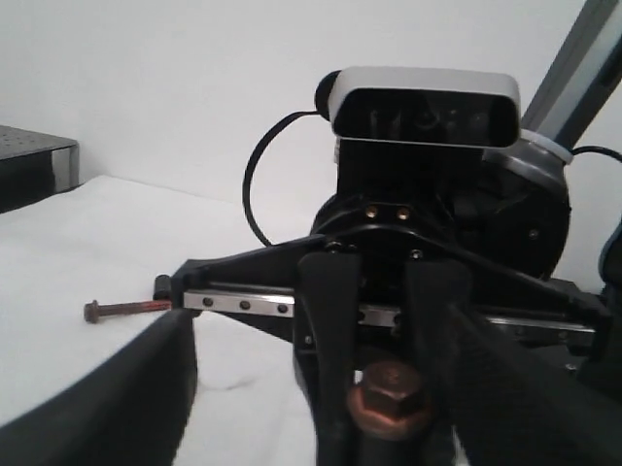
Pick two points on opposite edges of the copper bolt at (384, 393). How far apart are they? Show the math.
Actual size ~ 1.9 cm
Edges: (373, 364), (403, 439)
Size in pixels = sqrt((403 - 373)**2 + (439 - 364)**2) = 81 px
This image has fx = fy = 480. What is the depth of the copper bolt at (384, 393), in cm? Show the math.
Depth = focal length * actual size / size in pixels = 480 * 1.9 / 81 = 11.3 cm
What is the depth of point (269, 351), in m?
0.422
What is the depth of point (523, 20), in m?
0.647
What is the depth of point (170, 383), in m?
0.100
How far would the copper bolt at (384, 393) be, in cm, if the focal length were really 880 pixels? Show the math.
Depth = focal length * actual size / size in pixels = 880 * 1.9 / 81 = 20.6 cm
